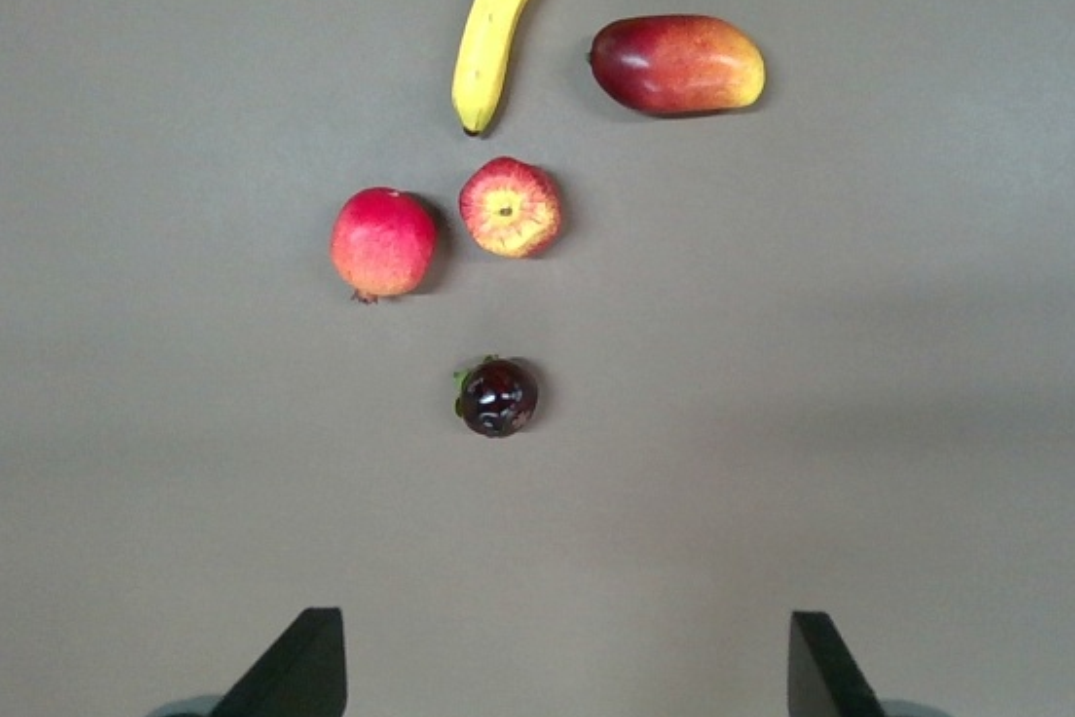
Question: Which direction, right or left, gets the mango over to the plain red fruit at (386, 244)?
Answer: left

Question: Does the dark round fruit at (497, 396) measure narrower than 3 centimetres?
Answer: No.

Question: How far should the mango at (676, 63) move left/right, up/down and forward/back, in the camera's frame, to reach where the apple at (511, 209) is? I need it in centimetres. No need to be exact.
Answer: left 11; down 9; forward 2

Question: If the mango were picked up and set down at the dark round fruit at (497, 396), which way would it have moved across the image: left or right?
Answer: left

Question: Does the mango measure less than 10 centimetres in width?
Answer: Yes.

